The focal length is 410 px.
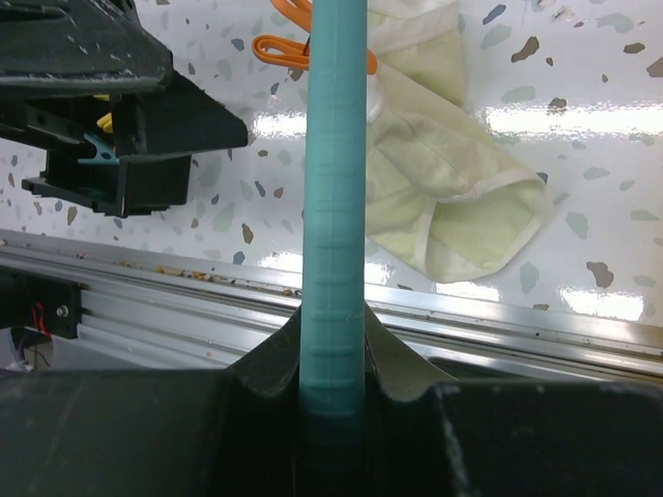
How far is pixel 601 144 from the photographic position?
25.7cm

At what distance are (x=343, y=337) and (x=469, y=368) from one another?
0.862ft

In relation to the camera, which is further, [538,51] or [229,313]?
[229,313]

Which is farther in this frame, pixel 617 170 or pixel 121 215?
pixel 121 215

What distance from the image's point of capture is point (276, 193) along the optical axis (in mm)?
359

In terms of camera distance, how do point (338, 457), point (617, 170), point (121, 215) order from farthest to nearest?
point (121, 215), point (617, 170), point (338, 457)

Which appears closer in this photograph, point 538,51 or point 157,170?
point 538,51

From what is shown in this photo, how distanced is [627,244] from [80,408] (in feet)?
1.000

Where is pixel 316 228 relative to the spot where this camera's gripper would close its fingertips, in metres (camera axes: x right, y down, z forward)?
(-0.003, -0.022, -0.079)

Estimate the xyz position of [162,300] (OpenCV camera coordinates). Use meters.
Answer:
(-0.188, 0.049, 0.429)

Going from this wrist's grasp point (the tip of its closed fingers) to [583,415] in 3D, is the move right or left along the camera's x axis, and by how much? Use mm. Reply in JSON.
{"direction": "right", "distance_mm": 21}

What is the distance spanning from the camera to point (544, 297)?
281 mm

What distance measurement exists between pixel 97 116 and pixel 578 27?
0.430 m

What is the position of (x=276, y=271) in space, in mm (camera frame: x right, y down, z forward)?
(-57, 15, 368)

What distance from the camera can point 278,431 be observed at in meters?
0.052

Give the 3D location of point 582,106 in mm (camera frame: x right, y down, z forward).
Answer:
(156, -96, 259)

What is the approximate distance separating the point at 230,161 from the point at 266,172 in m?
0.041

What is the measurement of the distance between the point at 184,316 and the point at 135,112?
244 millimetres

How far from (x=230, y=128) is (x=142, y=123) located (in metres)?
0.049

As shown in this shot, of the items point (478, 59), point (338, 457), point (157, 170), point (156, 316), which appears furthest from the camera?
point (156, 316)

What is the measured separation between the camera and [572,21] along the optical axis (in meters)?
0.256

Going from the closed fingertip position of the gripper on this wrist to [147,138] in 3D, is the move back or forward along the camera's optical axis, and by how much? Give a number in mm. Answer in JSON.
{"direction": "forward", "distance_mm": 76}

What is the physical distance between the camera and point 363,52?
74mm

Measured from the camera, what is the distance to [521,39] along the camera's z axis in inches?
10.59

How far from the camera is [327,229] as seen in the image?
6.9 centimetres

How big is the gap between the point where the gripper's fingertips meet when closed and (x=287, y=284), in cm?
22.1

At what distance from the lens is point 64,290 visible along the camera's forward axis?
48.0 cm
